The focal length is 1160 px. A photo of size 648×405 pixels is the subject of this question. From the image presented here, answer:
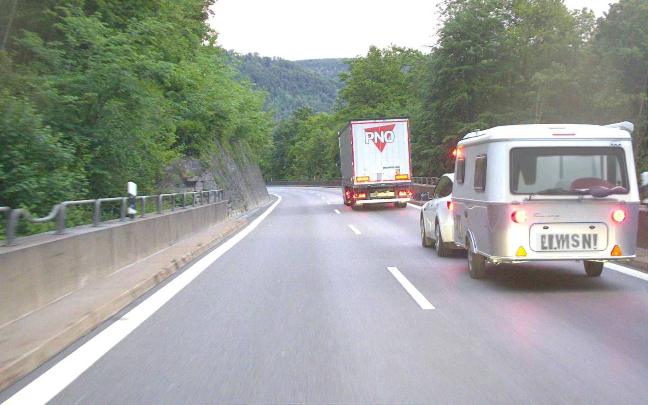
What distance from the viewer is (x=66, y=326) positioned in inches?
433

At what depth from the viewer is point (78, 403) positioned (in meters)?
7.94

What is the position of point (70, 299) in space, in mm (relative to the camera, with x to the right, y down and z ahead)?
(-2925, 1175, 13468)

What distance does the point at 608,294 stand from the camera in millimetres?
14673

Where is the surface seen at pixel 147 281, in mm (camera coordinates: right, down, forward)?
(-2401, 1140, 15942)

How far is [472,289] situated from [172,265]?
213 inches

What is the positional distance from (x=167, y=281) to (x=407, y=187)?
3284 cm

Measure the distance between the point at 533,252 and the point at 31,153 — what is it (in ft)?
62.9

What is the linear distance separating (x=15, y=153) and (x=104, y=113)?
6617 mm

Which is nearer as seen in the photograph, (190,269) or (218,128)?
(190,269)

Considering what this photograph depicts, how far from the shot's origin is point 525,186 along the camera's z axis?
1436cm

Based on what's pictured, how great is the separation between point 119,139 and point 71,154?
384 cm

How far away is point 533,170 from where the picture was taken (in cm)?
1438

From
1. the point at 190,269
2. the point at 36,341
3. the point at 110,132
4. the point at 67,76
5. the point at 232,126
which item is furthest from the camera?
the point at 232,126

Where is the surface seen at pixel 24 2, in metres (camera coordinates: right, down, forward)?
(-11.79, -7.73, 45.90)

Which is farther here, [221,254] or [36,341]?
[221,254]

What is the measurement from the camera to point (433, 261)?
818 inches

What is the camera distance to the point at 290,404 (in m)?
7.90

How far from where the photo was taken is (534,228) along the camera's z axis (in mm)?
14306

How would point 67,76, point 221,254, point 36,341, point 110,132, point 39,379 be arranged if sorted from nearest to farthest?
point 39,379 → point 36,341 → point 221,254 → point 110,132 → point 67,76

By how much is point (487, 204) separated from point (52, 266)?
6.43 meters

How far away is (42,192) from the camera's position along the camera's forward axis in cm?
2989

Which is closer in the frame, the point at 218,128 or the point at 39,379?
the point at 39,379
